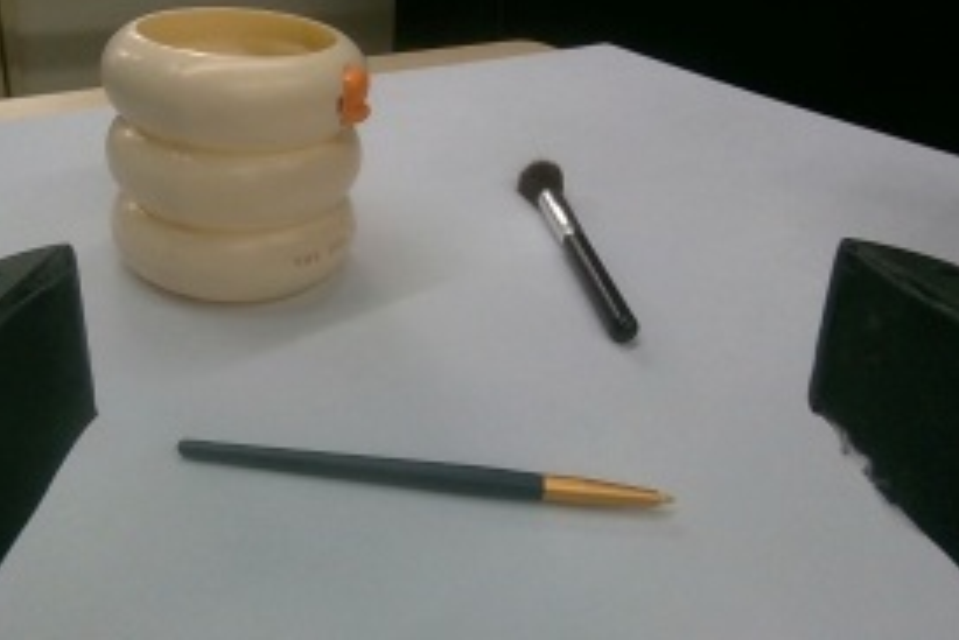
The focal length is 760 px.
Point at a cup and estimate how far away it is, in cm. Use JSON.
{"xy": [232, 82], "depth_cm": 26.0}
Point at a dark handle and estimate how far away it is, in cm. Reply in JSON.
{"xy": [603, 292], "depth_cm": 32.1}
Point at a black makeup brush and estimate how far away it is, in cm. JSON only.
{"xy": [540, 180], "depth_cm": 41.3}
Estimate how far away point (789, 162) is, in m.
0.51
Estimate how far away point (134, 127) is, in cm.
27.6
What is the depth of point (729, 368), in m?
0.30
